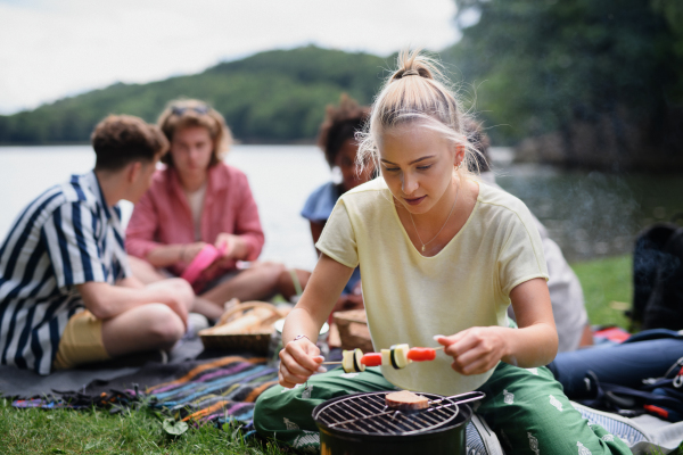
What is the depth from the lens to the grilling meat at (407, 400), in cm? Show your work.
Edge pixels: (384, 400), (428, 400)
Physical span across the line of sight ≈ 13.5 cm
Apparent span = 428 - 384 = 44 px
Focal length ≈ 550 px
Depth = focal length · physical span / apparent span = 550 · 13.5 / 44 = 168.8 cm
